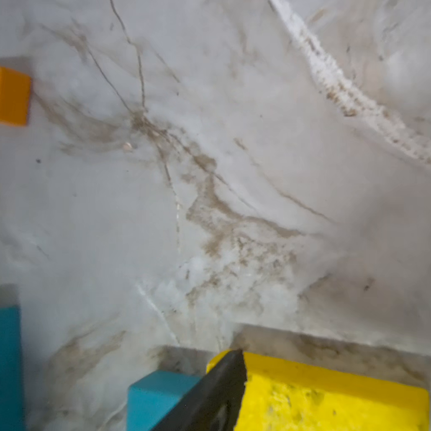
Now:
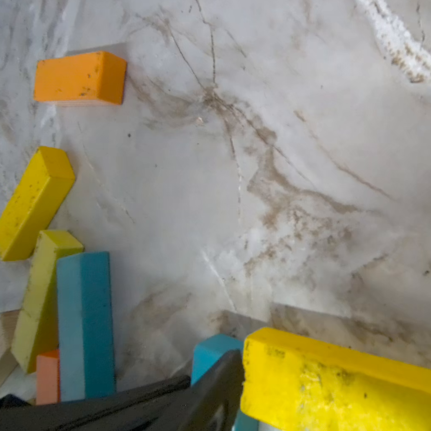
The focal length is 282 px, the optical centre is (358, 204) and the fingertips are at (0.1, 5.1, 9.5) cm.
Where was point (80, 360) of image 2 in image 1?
out of view
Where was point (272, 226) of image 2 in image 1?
[215, 254]
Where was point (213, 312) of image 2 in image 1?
[152, 348]
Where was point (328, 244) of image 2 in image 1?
[274, 268]
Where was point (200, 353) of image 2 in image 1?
[136, 395]
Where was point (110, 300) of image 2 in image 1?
[20, 351]
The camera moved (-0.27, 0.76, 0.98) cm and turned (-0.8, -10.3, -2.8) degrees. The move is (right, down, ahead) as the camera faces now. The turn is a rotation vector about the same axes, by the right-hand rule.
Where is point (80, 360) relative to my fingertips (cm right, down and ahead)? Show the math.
In image 1: out of view, so can't triangulate
Depth by eye ~ 16.8 cm
Right of the camera ~ -16.6 cm
Down from the camera ~ 8.7 cm
Offset = (right, down, depth) - fingertips = (-16.6, 8.7, 16.8) - (0.1, 5.1, 9.5) = (-16.7, 3.6, 7.3) cm
Between the fingers? no
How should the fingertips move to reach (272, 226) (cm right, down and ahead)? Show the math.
In image 1: (215, 254)
Lens distortion: small, but non-square pixels can throw off triangulation
Depth by eye ~ 13.4 cm
Right of the camera = (x - centre x) * depth / focal length = (272 - 358) * 13.4 / 282 = -4.1 cm
Down from the camera = (y - centre y) * depth / focal length = (226 - 204) * 13.4 / 282 = 1.0 cm
Offset = (right, down, depth) - fingertips = (-4.1, 1.0, 13.4) - (0.1, 5.1, 9.5) = (-4.2, -4.1, 3.9) cm
Between the fingers? no
